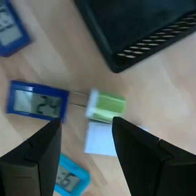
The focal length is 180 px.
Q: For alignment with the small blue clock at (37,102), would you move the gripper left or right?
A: left
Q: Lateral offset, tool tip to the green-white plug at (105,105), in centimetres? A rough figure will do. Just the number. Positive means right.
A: +2
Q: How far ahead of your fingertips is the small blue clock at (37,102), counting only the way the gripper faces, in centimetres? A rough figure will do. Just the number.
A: 8
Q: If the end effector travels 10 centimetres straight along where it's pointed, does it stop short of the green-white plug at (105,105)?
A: nope
